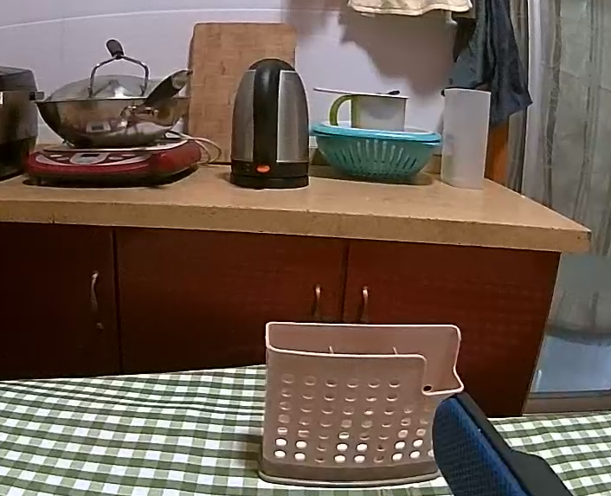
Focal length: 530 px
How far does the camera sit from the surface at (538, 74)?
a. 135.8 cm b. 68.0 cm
a
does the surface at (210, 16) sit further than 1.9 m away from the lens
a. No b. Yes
a
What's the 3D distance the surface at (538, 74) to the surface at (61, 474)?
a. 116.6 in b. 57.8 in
b
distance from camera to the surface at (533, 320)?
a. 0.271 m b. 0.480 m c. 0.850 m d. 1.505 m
c
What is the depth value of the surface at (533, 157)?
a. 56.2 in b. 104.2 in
a
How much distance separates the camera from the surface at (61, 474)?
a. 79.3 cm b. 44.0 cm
b
